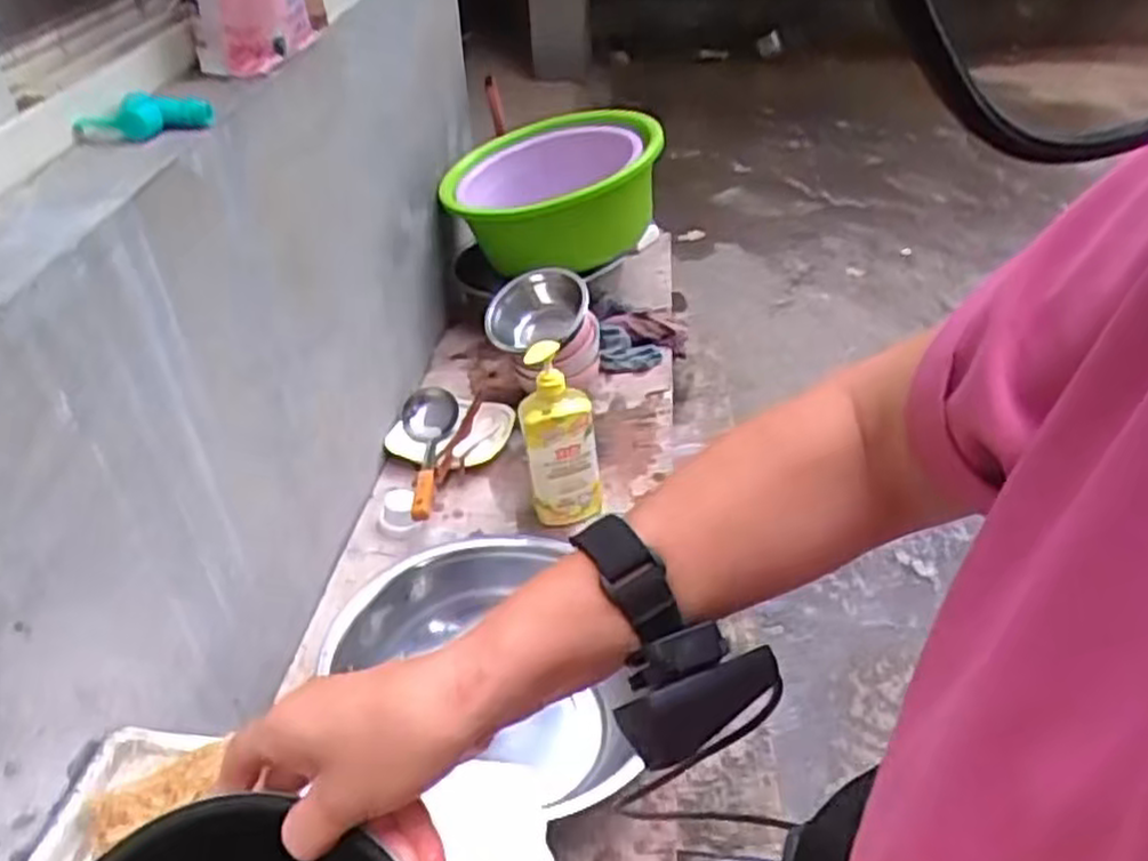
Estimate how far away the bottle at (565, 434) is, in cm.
120.0
